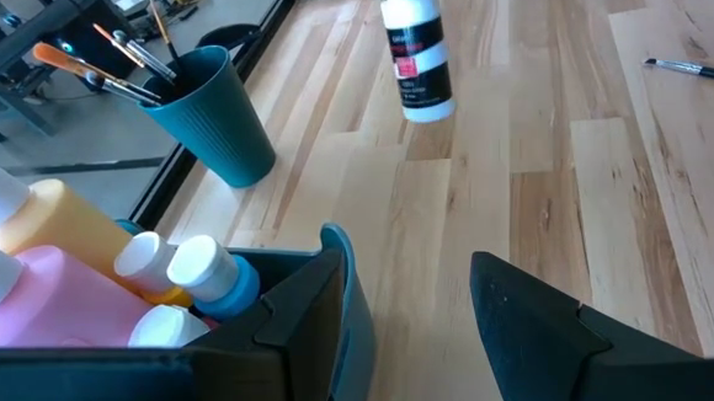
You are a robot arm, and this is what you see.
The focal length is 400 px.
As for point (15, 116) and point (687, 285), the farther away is point (15, 116).
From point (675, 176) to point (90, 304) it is 32 centimetres.
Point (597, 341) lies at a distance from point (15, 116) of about 367 centimetres.
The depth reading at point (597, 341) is 6 centimetres.
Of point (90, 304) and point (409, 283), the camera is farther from point (409, 283).
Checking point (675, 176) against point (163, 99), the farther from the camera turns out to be point (163, 99).
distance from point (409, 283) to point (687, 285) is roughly 15 centimetres
